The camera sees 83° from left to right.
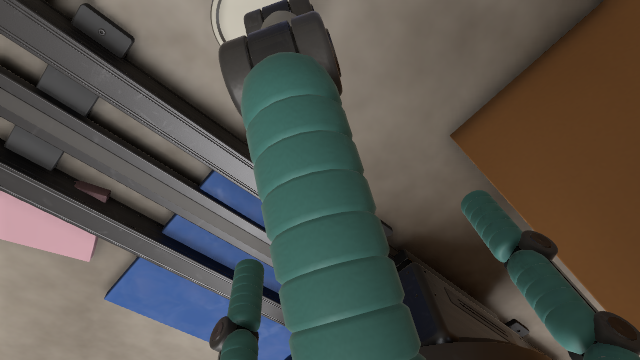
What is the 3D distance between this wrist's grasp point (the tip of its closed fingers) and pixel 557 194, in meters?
0.288

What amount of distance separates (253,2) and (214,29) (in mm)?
42

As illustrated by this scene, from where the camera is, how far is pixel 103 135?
464mm

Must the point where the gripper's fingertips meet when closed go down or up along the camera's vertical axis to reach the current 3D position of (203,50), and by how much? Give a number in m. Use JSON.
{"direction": "up", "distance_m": 0.159}

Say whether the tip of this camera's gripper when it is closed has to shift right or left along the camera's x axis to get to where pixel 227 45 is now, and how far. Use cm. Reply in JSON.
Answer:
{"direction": "left", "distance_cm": 2.5}

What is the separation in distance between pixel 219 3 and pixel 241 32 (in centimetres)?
2.9

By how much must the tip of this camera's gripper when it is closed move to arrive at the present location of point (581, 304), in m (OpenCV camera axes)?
(0.079, 0.042, -0.051)

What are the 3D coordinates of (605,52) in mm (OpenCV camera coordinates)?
(319, -142, 407)

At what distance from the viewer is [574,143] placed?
0.374m

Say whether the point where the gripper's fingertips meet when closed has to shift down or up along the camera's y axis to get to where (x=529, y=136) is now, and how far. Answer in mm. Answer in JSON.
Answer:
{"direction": "up", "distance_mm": 51}

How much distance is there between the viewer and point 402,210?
605mm

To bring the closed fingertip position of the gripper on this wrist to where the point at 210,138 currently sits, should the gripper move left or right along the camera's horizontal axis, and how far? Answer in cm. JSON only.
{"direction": "left", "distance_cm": 15.0}

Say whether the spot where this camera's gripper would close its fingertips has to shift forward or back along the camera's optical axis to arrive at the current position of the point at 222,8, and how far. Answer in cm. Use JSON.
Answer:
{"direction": "forward", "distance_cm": 14.0}

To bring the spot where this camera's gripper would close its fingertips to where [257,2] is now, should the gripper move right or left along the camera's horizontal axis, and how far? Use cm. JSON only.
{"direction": "left", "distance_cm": 6.4}

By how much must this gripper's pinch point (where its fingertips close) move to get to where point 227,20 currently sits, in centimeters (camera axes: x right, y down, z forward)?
(-9.2, -14.1, 14.6)

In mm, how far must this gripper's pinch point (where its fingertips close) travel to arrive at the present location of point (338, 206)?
131

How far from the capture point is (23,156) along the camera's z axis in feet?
1.591

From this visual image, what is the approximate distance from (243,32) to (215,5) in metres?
0.031

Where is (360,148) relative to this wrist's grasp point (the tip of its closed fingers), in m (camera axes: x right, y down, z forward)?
(0.049, -0.047, 0.360)

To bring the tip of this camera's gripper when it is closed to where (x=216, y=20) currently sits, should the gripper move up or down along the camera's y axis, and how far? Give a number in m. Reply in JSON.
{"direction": "up", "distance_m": 0.140}
